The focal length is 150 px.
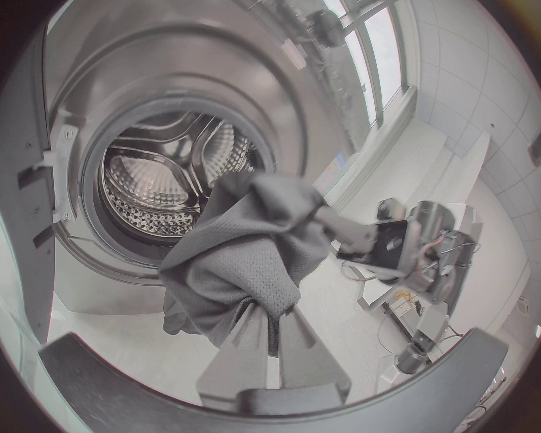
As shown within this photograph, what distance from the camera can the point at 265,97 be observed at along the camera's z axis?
160mm

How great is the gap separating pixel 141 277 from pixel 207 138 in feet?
1.369

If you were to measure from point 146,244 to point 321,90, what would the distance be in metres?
0.439

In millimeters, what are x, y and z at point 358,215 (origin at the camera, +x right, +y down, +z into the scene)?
(1377, -20, 2102)

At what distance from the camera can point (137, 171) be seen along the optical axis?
0.342m

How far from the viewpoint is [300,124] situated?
8.33 inches

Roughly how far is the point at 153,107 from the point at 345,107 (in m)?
0.294

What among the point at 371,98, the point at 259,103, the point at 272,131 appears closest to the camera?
the point at 259,103

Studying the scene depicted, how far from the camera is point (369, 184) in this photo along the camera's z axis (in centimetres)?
201.6

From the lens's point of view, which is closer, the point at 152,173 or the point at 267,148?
the point at 267,148

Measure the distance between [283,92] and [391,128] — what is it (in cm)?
220.5

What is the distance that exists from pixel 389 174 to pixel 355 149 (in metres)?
2.276

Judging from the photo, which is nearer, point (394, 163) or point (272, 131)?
point (272, 131)

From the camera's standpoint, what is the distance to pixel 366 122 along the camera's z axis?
27.5 cm

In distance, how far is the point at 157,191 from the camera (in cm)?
40.9

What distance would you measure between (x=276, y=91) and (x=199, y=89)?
0.318 ft

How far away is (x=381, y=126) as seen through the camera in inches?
57.37

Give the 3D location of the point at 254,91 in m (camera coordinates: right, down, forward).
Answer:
(-0.020, -0.155, 0.149)

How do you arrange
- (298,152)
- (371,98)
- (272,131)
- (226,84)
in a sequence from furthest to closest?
(371,98) > (298,152) > (272,131) > (226,84)

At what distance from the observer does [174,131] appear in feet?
1.107

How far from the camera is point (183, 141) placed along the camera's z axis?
368 mm

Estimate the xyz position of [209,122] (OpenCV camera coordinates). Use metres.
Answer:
(-0.184, -0.283, 0.379)
